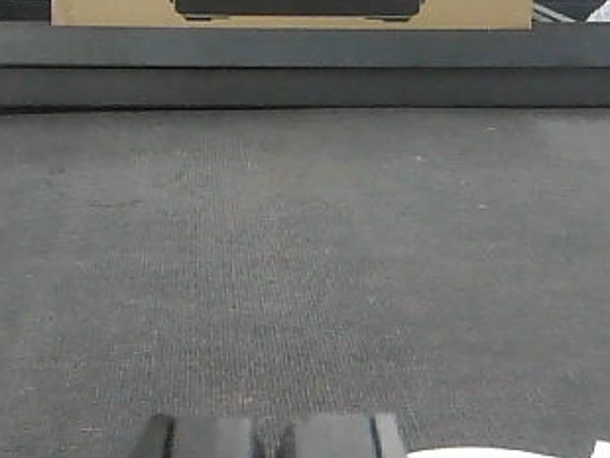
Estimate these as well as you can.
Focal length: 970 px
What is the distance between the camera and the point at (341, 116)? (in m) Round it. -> It's 0.91m away.
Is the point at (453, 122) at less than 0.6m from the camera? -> Nope.
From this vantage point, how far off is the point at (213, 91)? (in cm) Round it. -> 92cm or so.
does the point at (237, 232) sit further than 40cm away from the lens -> Yep.
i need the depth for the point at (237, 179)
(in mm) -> The depth is 735mm.
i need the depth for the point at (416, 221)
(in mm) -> I'd say 661mm.
